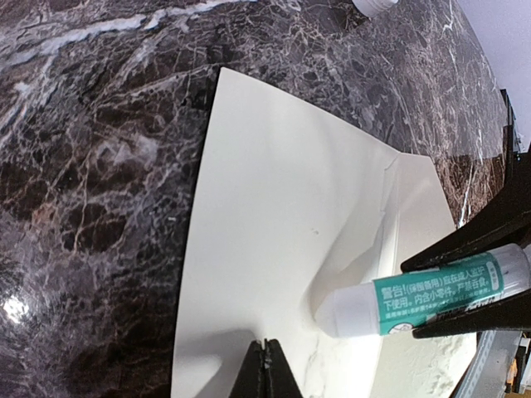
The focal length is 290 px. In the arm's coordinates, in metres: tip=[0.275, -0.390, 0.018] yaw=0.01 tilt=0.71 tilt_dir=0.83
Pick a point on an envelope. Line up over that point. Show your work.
Envelope: pixel (310, 209)
Spot straight below the gripper: (259, 347)
Offset right in the picture ≈ 0.024 m
Offset up in the picture ≈ 0.051 m
Picture right, in the arm's axes = (cos(yaw), sin(yaw)) = (cos(0.01), sin(0.01)) = (1.000, 0.010)
Picture up, in the arm's axes = (-sin(yaw), cos(yaw)) = (-0.010, 1.000)
Move = offset right × picture right + offset up × picture up = 0.024 × (1.000, 0.010) + 0.051 × (-0.010, 1.000) = (0.023, 0.051) m
New position = tip + move = (0.275, -0.390) + (0.023, 0.051) = (0.298, -0.339) m
Distance to move = √(0.023² + 0.051²) = 0.056 m
Lined up before the move (within 0.02 m)? 0.056 ≥ 0.02, so no
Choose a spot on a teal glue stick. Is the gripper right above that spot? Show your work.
Teal glue stick: pixel (399, 303)
Spot straight below the gripper: (259, 347)
Offset right in the picture ≈ 0.040 m
Offset up in the picture ≈ 0.016 m
Picture right, in the arm's axes = (cos(yaw), sin(yaw)) = (cos(0.01), sin(0.01)) = (1.000, 0.010)
Picture up, in the arm's axes = (-sin(yaw), cos(yaw)) = (-0.010, 1.000)
Move = offset right × picture right + offset up × picture up = 0.040 × (1.000, 0.010) + 0.016 × (-0.010, 1.000) = (0.040, 0.016) m
New position = tip + move = (0.275, -0.390) + (0.040, 0.016) = (0.315, -0.374) m
Distance to move = √(0.040² + 0.016²) = 0.043 m
Lined up (within 0.02 m)? 0.043 ≥ 0.02, so no
